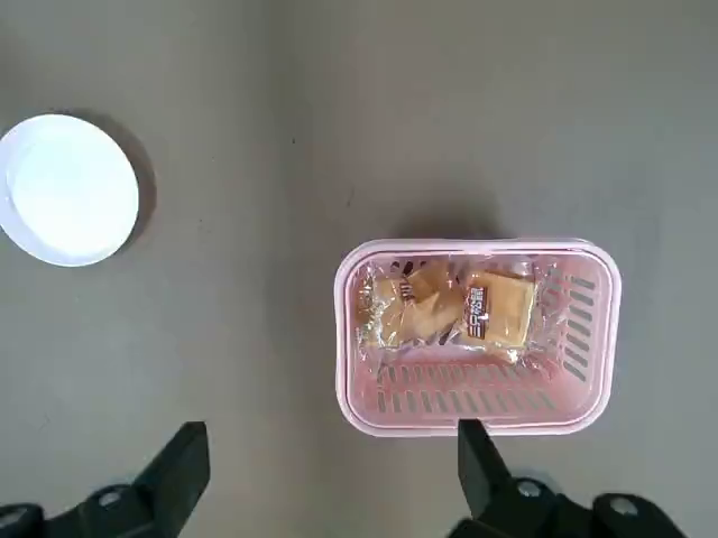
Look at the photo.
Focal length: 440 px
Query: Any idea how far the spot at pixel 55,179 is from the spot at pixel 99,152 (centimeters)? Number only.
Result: 6.9
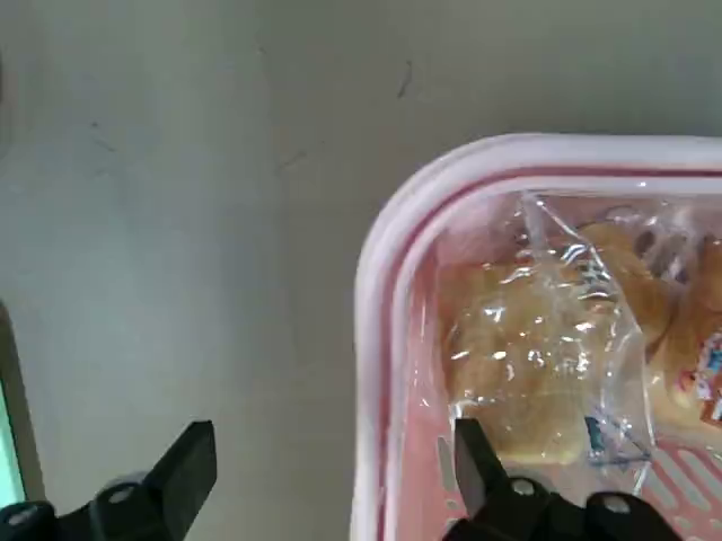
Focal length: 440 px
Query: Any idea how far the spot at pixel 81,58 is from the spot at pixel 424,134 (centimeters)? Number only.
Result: 21.3
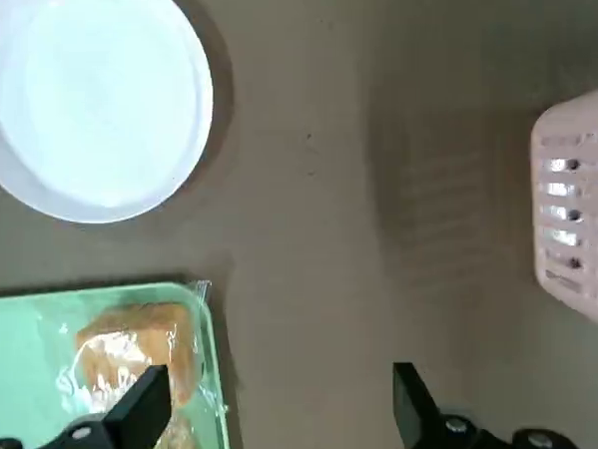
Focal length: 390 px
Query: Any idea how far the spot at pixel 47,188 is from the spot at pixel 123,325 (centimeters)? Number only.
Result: 12.4
